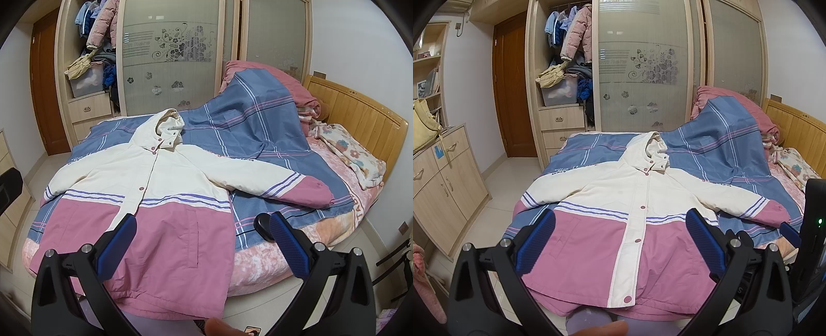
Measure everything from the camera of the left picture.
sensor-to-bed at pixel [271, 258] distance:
33cm
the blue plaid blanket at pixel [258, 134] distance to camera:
80cm
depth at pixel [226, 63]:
109cm
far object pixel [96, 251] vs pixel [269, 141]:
pixel [269, 141]
